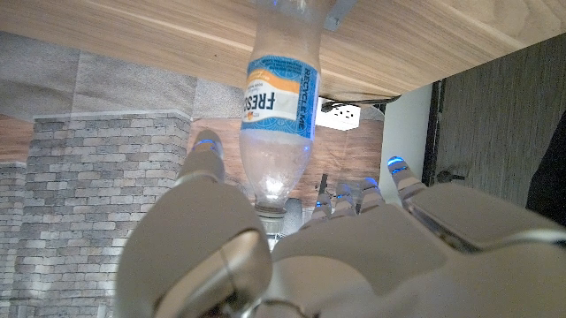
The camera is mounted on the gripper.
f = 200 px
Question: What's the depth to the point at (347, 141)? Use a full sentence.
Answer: Along the camera's viewing axis, the point at (347, 141) is 61.8 centimeters out.

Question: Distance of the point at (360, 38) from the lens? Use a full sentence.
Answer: Measured from the camera, the point at (360, 38) is 25.2 centimeters away.

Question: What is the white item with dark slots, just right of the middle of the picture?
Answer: It is a white electrical power outlet.

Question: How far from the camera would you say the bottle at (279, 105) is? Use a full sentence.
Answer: From the look of it, the bottle at (279, 105) is 14.7 centimeters from the camera.

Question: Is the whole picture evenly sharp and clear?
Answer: No, the image is somewhat soft and hazy, especially in the lower part.

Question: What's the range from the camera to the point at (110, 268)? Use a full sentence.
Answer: The distance between the camera and the point at (110, 268) comes out to 45.0 centimeters.

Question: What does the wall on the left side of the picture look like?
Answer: It is covered in a grey brick or stone-block pattern.

